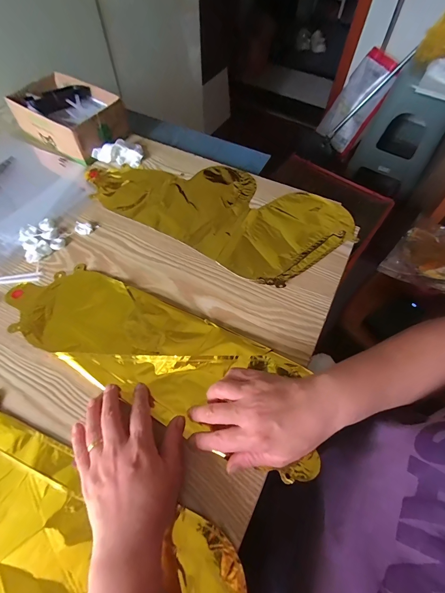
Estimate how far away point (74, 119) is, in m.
0.529
